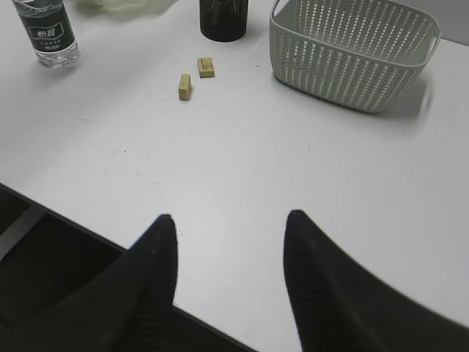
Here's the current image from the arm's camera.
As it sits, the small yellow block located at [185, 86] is 0.020 meters tall.
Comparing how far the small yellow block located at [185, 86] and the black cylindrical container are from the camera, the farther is the black cylindrical container.
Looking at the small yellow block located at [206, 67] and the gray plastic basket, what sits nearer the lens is the gray plastic basket.
